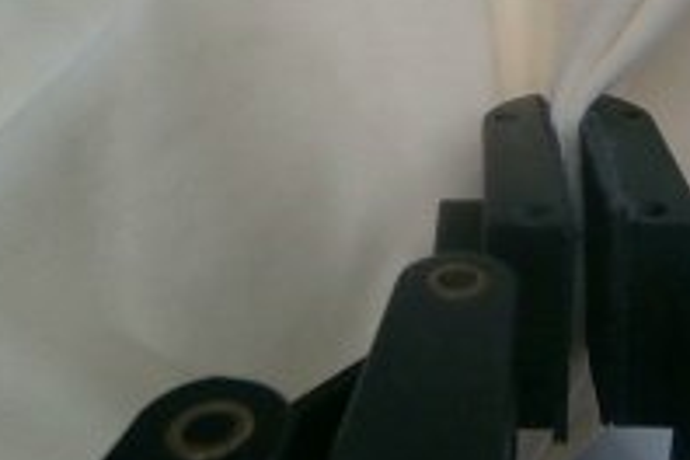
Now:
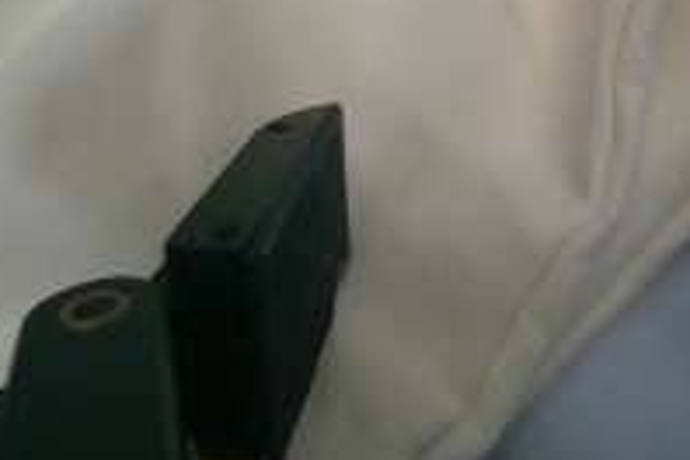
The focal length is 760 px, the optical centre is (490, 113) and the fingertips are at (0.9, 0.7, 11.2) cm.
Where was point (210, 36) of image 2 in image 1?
[160, 141]
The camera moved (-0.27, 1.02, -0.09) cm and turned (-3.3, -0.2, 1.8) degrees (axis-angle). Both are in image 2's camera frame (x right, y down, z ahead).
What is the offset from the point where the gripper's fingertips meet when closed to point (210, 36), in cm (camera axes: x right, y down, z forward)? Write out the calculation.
Same point in image 1: (160, 141)
Lens distortion: small
Without the rotation = (160, 141) rotated by (3.3, 0.2, -1.8) degrees = (164, 107)
Shift in y = 107 − 36 = 71 px
Pixels from centre = 107 − 113 = -6 px
Depth = (focal length × move down − pixels from centre × move ahead) ÷ shift = (760 × 1.02 − (-6) × (-0.09)) ÷ 71 = (775.2 − 0.54) ÷ 71 = 774.66 ÷ 71 = 10.9 cm
Right of the camera = (x − centre x) × depth ÷ focal length = (210 − 490) × 10.9 ÷ 760 = -4.0 cm
Down from the camera = (y − centre y) × depth ÷ focal length = (36 − 113) × 10.9 ÷ 760 = -1.1 cm
From the fingertips = (right, down, depth) − fingertips = (-4.0, -1.1, 10.9) − (0.9, 0.7, 11.2) = (-4.9, -1.8, -0.3) cm
Would the fingertips close on that exact spot? maybe
